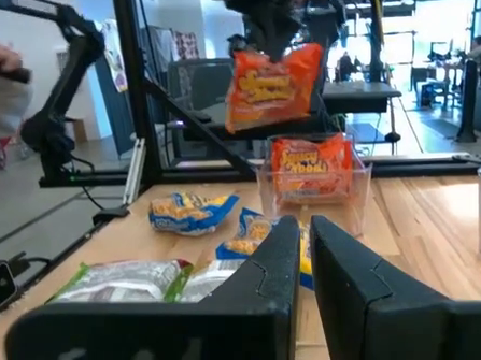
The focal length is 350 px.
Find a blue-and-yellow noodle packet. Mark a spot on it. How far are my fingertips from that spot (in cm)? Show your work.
Where the fingertips would meet: pixel (308, 228), depth ≈ 10.9 cm
Blue-and-yellow noodle packet: pixel (186, 214), depth ≈ 54.1 cm
Ahead = object depth − fingertip depth = 54.1 − 10.9 = 43.2 cm
Right of the fingertips ≈ -14.7 cm
Down from the fingertips ≈ 5.1 cm
Straight-line distance = √(ahead² + right² + down²) = √(43.2² + (-14.7)² + 5.1²) = 45.9 cm
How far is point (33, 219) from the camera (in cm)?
282.7
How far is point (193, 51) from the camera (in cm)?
441.2
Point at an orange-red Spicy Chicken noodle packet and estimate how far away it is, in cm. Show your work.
Position in the image: (313, 164)
Opposite edges: (311, 142), (316, 202)
Size in the image = √((316 − 311)² + (202 − 142)²) = 60 px
Physical size ≈ 9.1 cm
Distance from the camera = focal length × physical size ÷ size in the image = 350 × 9.1 ÷ 60 = 53.1 cm
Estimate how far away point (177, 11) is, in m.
4.42
